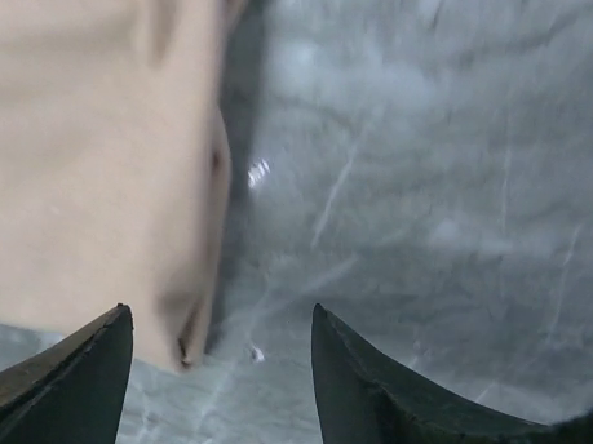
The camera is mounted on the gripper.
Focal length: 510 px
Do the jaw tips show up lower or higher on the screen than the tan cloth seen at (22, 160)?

The jaw tips are lower in the shot.

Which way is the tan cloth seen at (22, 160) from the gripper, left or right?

Going by the photo, left.

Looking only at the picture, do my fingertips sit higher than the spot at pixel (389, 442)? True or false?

True.

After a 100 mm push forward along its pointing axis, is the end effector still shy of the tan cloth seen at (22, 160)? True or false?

false

